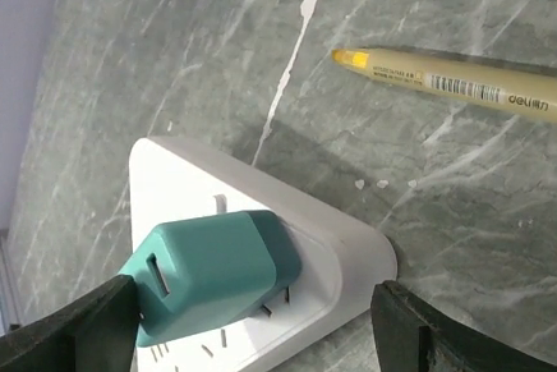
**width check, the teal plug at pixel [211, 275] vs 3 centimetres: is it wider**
yes

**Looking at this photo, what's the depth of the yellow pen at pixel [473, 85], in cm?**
about 14.5 centimetres

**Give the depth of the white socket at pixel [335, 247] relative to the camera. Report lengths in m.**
about 0.152 metres

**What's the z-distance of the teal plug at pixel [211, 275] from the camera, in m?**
about 0.137 metres

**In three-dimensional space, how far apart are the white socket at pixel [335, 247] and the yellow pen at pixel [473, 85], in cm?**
about 6.2 centimetres

